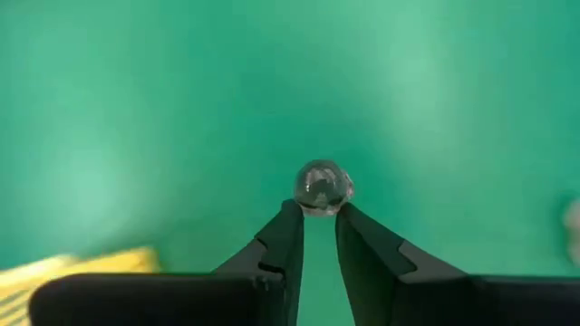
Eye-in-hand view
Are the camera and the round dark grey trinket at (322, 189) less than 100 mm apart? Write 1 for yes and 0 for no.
0
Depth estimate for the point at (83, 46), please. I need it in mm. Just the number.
176
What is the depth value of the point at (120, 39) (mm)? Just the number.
170
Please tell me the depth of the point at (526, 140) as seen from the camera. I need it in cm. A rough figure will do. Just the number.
13
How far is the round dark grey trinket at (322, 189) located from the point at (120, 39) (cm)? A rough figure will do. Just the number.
15
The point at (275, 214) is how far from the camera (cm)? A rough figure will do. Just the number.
15
